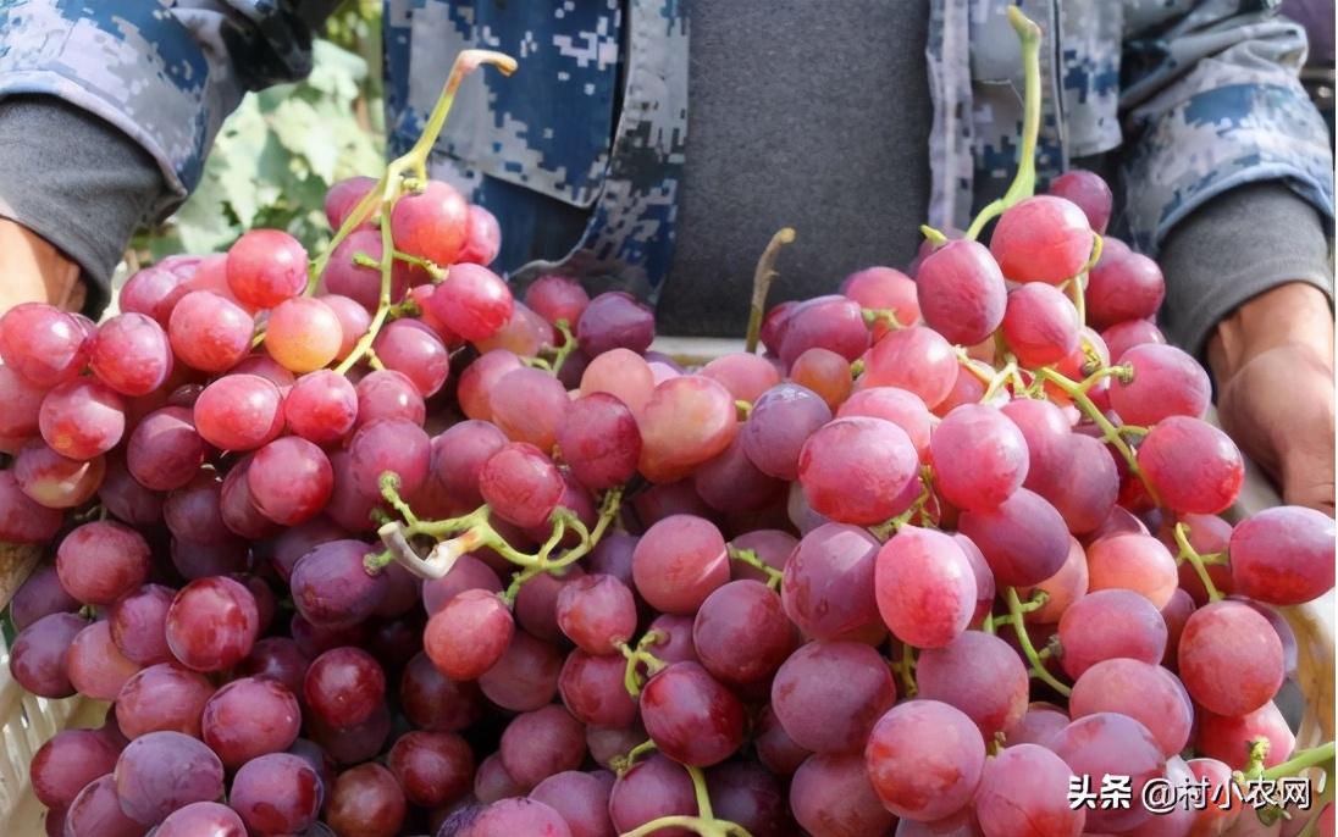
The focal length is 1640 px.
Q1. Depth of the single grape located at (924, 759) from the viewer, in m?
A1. About 0.310 m

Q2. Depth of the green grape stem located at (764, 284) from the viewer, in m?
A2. About 0.451 m

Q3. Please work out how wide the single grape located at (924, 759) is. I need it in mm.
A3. About 23 mm

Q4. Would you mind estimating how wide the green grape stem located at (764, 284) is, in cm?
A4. About 0.5 cm

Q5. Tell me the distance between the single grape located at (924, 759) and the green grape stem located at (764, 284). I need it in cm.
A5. About 17.4 cm

